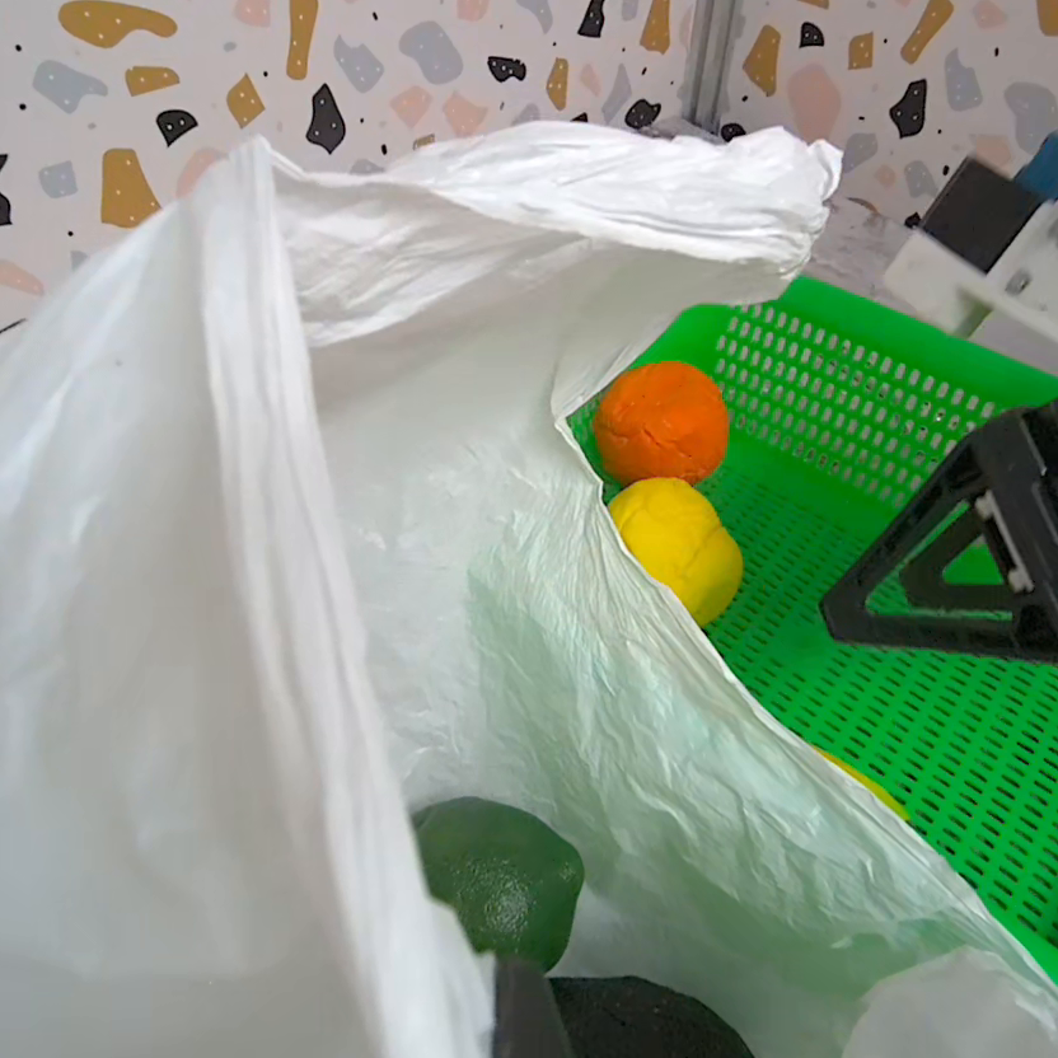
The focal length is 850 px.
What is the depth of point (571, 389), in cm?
23.6
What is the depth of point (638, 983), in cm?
26.8
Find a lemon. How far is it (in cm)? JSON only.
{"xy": [675, 538], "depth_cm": 37.4}
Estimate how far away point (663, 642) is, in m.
0.244
